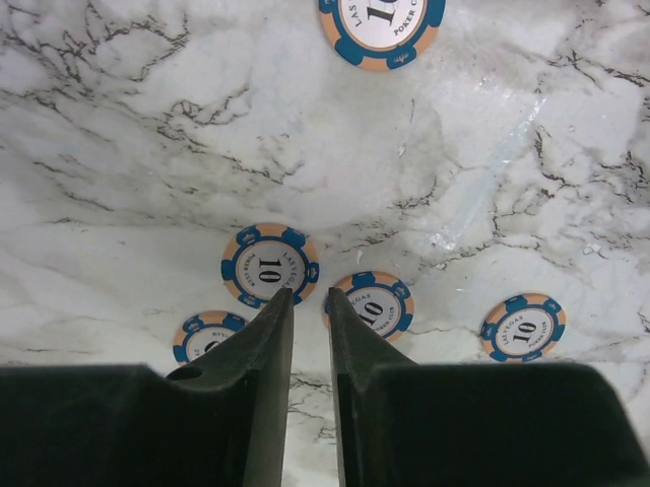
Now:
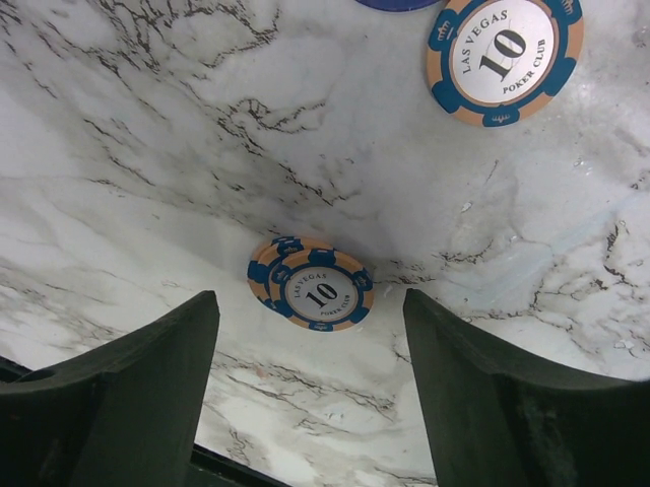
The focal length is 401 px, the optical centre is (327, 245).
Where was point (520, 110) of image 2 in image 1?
[415, 46]
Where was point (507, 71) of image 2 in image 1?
[392, 15]
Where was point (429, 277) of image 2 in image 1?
[392, 231]
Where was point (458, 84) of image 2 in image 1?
[355, 37]
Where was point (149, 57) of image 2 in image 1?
[82, 86]
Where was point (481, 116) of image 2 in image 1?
[384, 60]
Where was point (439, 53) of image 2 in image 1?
[330, 14]
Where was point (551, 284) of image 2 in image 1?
[504, 206]
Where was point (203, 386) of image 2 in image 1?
moved
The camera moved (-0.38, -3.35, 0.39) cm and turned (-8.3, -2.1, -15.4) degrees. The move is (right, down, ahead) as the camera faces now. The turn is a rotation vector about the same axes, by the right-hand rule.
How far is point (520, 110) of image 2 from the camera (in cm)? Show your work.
Same point in image 1: (415, 46)
Lens distortion: small
Without the rotation = (415, 46) rotated by (8.3, 2.1, 15.4) degrees = (501, 2)
Parallax in y = 2 - 110 = -108 px
Pixels from centre = 2 - 245 = -243 px
Depth = (focal length * move down - pixels from centre * move ahead) / parallax = (401 * (-3.35) - (-243) * 0.39) / (-108) = (-1343.35 - (-94.77)) / (-108) = -1248.58 / (-108) = 11.6 cm
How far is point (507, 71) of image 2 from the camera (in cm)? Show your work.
Same point in image 1: (392, 15)
Lens distortion: small
Without the rotation = (392, 15) rotated by (8.3, 2.1, 15.4) degrees = (488, -40)
Parallax in y = -40 - 71 = -111 px
Pixels from centre = -40 - 245 = -285 px
Depth = (focal length * move down - pixels from centre * move ahead) / parallax = (401 * (-3.35) - (-285) * 0.39) / (-111) = (-1343.35 - (-111.15)) / (-111) = -1232.2 / (-111) = 11.1 cm
